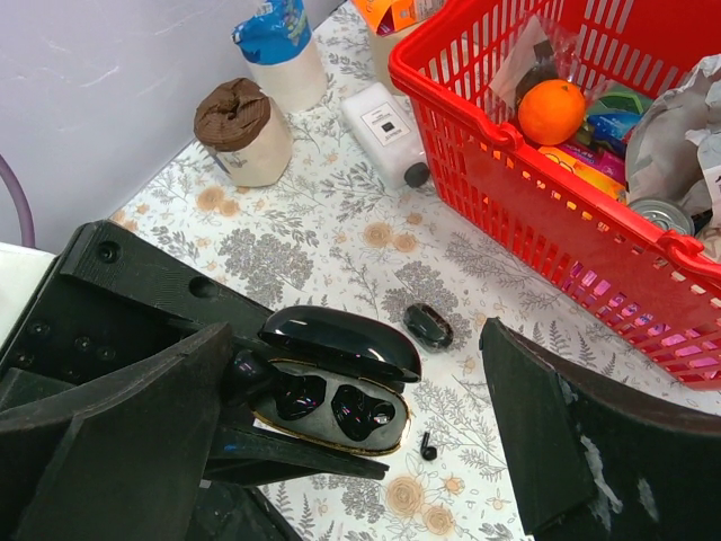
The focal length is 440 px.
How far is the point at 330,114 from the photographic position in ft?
2.371

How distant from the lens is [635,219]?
12.31 inches

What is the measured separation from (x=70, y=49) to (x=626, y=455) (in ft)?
2.480

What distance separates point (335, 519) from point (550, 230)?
15.05 inches

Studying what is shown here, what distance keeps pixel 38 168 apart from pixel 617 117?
79.8 centimetres

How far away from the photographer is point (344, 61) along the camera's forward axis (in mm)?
768

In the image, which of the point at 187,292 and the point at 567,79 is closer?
the point at 187,292

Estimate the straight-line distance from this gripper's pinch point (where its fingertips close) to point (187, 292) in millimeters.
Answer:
63

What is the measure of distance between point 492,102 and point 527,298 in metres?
0.252

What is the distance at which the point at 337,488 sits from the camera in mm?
496

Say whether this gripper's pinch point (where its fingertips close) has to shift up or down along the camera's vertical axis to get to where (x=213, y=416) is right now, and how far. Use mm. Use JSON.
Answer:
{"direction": "down", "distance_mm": 22}

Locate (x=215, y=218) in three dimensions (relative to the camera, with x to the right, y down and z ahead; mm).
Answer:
(-224, -88, 681)

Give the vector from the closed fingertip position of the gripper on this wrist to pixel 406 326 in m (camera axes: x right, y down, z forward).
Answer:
(0.058, 0.045, 0.408)

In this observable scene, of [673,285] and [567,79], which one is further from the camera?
[567,79]

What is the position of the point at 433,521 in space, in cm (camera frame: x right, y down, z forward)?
(7.7, 26.1, 46.7)

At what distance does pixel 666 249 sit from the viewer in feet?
0.986

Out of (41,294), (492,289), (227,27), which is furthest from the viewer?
(227,27)

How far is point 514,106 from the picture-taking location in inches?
23.20

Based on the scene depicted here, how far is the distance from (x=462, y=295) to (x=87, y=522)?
51.7 cm

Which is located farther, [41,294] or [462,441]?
[462,441]

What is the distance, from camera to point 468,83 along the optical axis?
52.2 cm

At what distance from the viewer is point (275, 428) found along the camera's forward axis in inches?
5.97

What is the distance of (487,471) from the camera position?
0.476 m

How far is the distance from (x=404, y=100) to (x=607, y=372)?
0.486 metres

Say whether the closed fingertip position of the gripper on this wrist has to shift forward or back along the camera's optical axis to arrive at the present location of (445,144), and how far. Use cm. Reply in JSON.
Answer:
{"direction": "forward", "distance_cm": 31.3}

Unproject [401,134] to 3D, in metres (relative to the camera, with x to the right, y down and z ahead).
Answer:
(0.057, -0.198, 0.622)

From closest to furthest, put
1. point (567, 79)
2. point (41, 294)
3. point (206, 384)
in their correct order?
point (206, 384), point (41, 294), point (567, 79)
